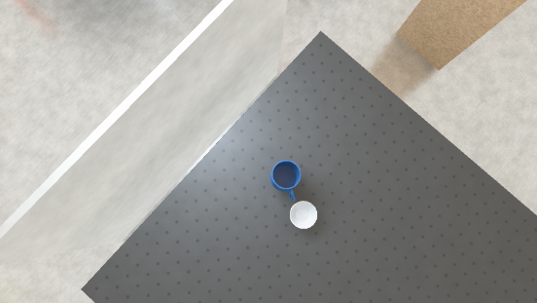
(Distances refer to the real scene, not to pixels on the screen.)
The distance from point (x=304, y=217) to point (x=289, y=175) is 140 millimetres.
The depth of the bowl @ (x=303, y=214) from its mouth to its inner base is 28 millimetres.
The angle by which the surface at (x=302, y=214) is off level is 1°.
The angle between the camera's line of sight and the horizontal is 80°.
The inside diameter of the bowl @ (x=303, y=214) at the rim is 80 millimetres.
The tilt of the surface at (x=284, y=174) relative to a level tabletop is 0°.
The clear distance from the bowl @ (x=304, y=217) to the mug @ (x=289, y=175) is 13 millimetres.
